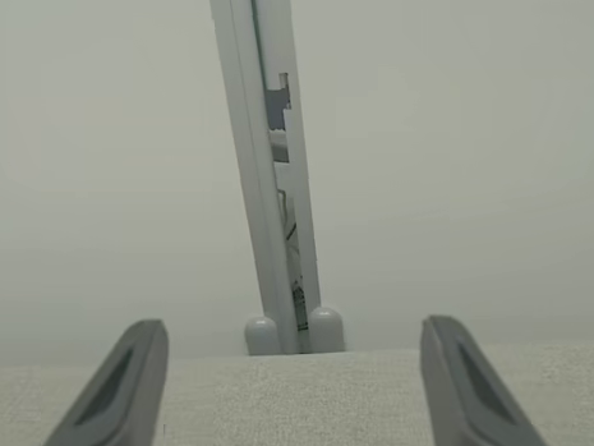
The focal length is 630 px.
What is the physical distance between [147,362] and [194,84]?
22.04 inches

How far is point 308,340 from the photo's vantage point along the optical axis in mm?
734

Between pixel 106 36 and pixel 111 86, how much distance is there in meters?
0.046

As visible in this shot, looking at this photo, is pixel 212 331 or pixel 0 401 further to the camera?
pixel 212 331

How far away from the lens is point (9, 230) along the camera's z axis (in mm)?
697

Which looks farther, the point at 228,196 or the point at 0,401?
the point at 228,196

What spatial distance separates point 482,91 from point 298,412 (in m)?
0.390

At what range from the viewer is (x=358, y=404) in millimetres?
351

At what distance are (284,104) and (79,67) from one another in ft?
0.662

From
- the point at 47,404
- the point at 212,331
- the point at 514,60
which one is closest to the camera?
the point at 47,404

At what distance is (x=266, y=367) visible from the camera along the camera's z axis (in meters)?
0.413

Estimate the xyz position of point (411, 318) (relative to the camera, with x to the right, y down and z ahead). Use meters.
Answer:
(0.128, 0.108, 0.705)

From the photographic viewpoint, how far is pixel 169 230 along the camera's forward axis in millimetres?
684

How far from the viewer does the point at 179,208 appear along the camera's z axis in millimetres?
673

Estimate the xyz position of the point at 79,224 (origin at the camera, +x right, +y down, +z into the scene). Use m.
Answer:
(-0.239, 0.002, 0.687)

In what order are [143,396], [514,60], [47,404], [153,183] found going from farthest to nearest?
[153,183], [514,60], [47,404], [143,396]

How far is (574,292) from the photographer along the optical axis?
678 mm

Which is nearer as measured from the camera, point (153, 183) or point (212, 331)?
point (153, 183)

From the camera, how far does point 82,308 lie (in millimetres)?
727

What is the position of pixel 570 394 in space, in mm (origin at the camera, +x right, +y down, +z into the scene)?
(149, 94, 339)

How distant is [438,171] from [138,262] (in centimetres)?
33.7

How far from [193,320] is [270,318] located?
8.9 cm

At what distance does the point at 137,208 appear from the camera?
67.6cm
